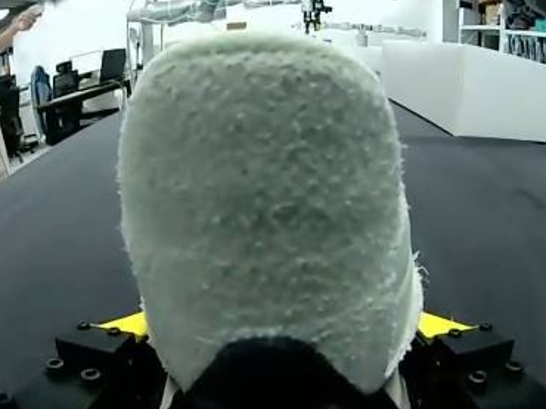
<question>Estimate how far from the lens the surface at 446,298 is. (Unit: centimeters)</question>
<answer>About 14.1cm.</answer>
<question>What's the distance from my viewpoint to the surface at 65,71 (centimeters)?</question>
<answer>About 356.6cm.</answer>
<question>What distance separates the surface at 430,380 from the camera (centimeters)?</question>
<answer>About 7.1cm.</answer>
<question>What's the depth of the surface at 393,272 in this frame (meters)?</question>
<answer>About 0.064m.</answer>
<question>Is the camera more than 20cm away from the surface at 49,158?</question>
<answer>Yes.</answer>
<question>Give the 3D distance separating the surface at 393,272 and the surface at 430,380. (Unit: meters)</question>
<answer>About 0.041m.</answer>
